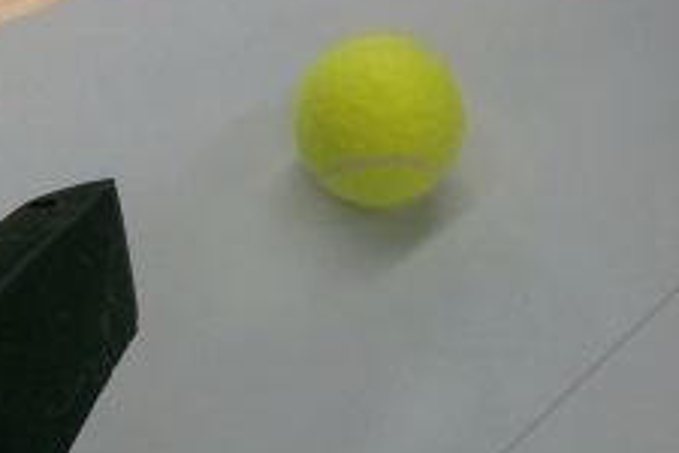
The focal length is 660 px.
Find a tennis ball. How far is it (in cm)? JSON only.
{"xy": [378, 101], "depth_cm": 22.7}
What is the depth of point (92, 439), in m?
0.213
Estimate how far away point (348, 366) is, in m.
0.236
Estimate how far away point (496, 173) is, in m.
0.292
